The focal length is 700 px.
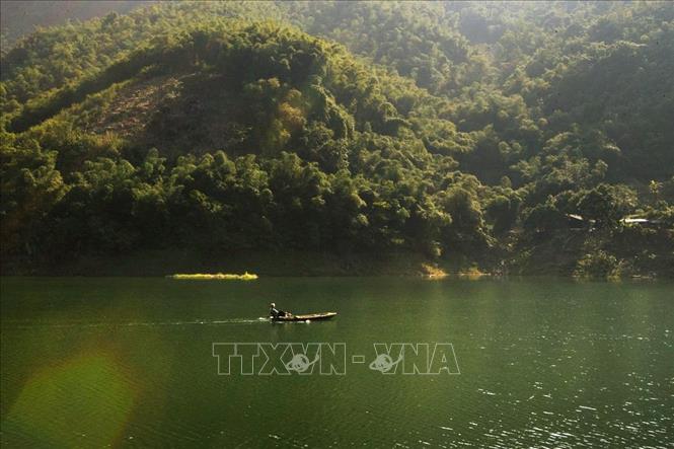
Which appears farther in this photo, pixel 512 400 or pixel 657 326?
pixel 657 326

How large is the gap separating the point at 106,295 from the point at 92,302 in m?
5.19

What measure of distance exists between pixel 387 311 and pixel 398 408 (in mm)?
25466

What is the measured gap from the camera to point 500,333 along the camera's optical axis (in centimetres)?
4266

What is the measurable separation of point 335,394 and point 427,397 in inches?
142

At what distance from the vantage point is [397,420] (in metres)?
24.7

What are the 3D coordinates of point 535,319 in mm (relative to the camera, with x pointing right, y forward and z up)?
(13795, 48656, -6616)

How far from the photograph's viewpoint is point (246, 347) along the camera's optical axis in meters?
37.5

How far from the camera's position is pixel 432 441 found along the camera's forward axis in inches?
883

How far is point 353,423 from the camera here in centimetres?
2431

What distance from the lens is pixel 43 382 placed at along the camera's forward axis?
2923cm

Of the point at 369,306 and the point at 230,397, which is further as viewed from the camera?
the point at 369,306

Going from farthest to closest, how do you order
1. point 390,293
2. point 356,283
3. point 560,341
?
point 356,283 > point 390,293 > point 560,341

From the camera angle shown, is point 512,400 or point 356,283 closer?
point 512,400

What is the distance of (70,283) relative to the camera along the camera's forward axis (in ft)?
235

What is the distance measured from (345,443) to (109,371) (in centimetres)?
1402

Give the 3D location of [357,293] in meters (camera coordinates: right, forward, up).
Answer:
(1.88, 65.06, -6.40)

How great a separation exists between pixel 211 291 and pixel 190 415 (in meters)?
40.1

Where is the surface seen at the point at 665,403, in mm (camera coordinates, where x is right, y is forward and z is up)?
(12530, 26734, -6845)

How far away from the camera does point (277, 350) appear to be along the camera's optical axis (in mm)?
36938

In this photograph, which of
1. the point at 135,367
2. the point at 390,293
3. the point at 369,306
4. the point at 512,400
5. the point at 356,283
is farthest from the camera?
the point at 356,283

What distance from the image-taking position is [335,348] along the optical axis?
3719 centimetres

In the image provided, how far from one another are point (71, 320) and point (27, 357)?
446 inches
